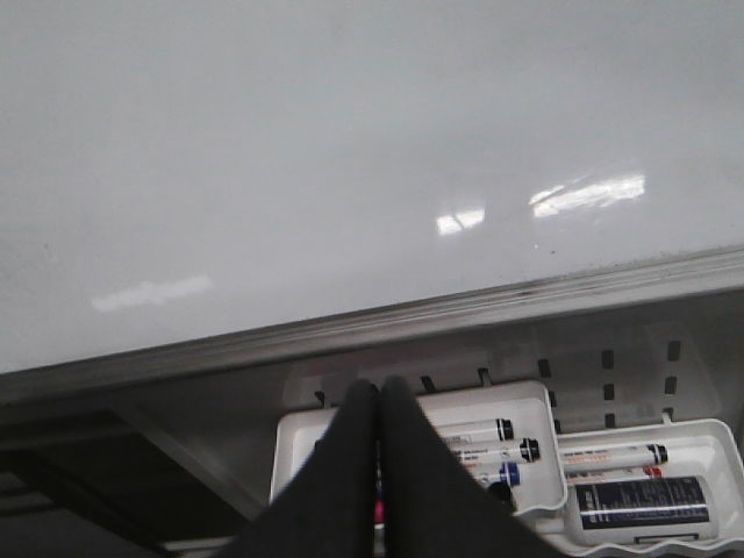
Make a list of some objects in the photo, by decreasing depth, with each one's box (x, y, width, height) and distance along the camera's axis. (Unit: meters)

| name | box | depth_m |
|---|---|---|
| whiteboard marker | [560, 444, 108, 29] | 0.426 |
| whiteboard marker | [566, 466, 97, 19] | 0.419 |
| white plastic tray | [543, 420, 201, 138] | 0.414 |
| whiteboard marker | [436, 419, 78, 26] | 0.389 |
| whiteboard marker | [450, 438, 91, 30] | 0.371 |
| whiteboard marker | [470, 463, 51, 25] | 0.365 |
| white plastic tray | [270, 381, 297, 135] | 0.353 |
| white whiteboard | [0, 0, 744, 371] | 0.299 |

